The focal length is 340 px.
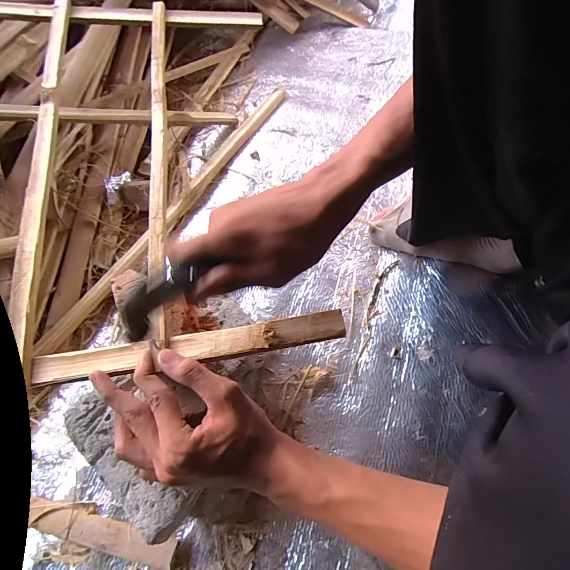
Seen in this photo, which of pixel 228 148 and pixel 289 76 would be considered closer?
pixel 228 148

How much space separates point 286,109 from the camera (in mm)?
578

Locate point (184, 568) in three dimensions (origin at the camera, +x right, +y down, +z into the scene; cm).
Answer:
(-10.4, 29.4, 35.0)

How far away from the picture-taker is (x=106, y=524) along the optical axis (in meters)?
0.364

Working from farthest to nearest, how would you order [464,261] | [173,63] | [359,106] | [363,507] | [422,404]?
[173,63] → [359,106] → [464,261] → [422,404] → [363,507]

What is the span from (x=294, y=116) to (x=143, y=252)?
337mm

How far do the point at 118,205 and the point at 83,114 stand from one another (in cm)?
12.9

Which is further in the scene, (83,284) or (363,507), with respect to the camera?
(83,284)

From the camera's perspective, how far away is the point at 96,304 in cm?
47.0

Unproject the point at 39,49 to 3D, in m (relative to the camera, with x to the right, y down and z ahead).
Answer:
(-0.387, -0.372, 0.532)

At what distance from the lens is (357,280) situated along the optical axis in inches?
18.68

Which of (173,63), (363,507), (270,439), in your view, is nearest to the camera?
(363,507)

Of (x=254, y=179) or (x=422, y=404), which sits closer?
(x=422, y=404)

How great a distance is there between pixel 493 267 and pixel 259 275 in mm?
353

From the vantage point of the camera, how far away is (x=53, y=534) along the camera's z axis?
36.8 centimetres

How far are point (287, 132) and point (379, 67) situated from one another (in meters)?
0.220

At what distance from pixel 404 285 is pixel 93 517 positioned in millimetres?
463

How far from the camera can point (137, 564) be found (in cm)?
35.2

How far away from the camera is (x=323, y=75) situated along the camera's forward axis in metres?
0.611

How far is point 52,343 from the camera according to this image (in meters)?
0.441

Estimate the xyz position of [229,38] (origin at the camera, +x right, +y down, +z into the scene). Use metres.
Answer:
(-0.113, -0.503, 0.688)

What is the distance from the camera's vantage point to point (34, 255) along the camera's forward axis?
316mm

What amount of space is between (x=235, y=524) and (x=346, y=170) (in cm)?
37.8
